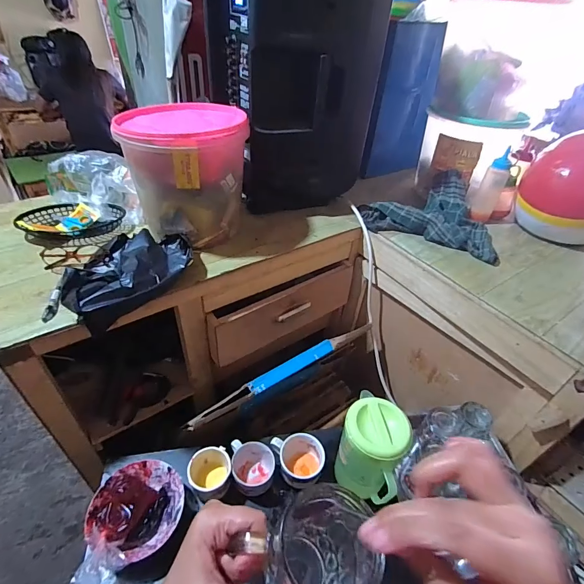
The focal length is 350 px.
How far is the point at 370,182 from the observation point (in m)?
1.112

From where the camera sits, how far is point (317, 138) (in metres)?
0.802

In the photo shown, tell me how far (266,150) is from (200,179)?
8.14 inches

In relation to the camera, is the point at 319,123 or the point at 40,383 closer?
the point at 40,383

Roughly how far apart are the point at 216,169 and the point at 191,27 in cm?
71.4

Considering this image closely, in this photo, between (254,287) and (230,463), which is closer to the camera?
(230,463)

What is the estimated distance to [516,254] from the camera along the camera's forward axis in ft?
2.800

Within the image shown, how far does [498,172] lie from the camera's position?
884mm

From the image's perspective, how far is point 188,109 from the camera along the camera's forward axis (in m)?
0.813

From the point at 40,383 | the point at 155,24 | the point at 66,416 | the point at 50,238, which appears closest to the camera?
the point at 40,383

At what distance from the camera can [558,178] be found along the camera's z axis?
0.837 m

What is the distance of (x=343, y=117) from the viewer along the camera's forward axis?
796 millimetres

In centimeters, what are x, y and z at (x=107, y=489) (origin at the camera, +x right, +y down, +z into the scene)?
(-32.7, 35.1, 61.7)

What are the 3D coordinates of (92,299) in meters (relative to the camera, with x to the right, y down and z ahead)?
(-0.319, 0.012, 0.553)

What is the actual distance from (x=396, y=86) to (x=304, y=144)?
57.7 centimetres

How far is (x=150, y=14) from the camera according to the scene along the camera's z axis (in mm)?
1109

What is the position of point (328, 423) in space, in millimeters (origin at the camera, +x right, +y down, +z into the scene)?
(102, 367, 967)

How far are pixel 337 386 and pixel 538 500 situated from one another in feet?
1.666

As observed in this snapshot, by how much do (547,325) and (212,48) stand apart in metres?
0.932

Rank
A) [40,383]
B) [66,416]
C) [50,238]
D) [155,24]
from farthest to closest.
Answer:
[155,24], [50,238], [66,416], [40,383]

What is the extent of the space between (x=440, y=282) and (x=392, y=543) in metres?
0.660

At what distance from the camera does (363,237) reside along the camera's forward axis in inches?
35.72

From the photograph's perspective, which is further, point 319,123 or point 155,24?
point 155,24
